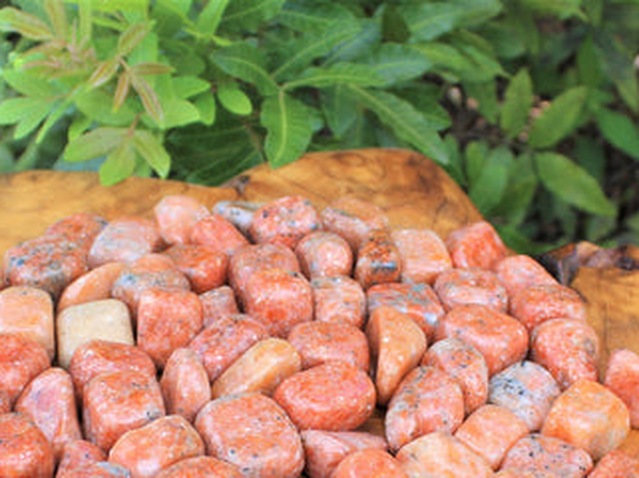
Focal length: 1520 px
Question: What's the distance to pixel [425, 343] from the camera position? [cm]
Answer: 43.8

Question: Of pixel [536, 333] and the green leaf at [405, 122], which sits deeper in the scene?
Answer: green leaf at [405, 122]

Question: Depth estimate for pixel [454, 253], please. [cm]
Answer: 48.6

